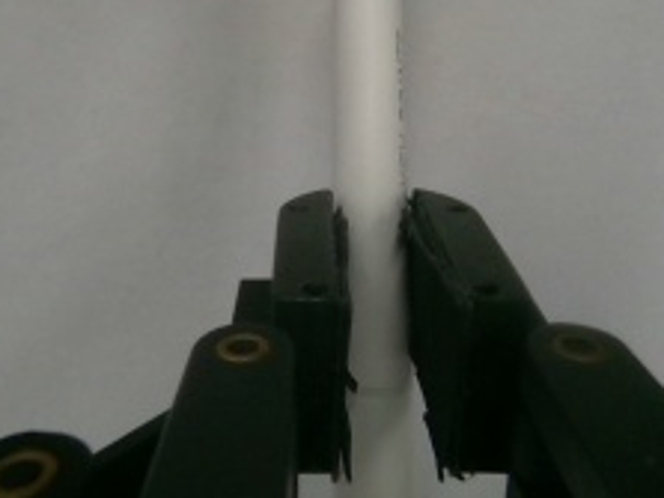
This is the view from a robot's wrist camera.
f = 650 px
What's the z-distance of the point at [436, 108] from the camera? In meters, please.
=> The depth is 0.164 m.
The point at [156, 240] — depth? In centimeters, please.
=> The depth is 14.9 cm.
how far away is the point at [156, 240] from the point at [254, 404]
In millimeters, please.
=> roughly 92 mm
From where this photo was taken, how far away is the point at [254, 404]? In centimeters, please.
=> Estimated at 6.4 cm.
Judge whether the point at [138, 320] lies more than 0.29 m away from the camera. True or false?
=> False.
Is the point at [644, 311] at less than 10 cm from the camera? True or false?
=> False.
